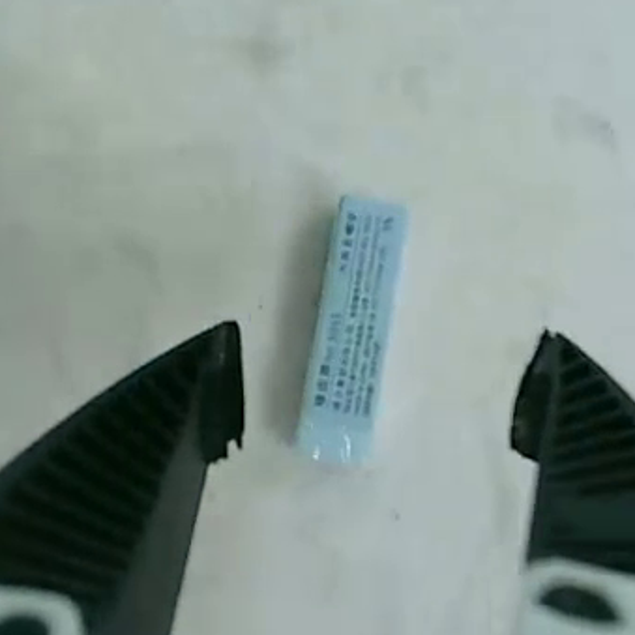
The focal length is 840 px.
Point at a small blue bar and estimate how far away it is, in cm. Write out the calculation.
Pixel: (353, 326)
Endpoints: (329, 461), (375, 199)
Size in the image = sqrt((375 - 329)^2 + (461 - 199)^2) = 266 px
Actual size ≈ 5.7 cm
Depth = focal length * actual size / size in the image = 840 * 5.7 / 266 = 18.0 cm
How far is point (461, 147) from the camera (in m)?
0.205
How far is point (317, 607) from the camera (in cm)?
18.3
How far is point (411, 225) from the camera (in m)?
0.200
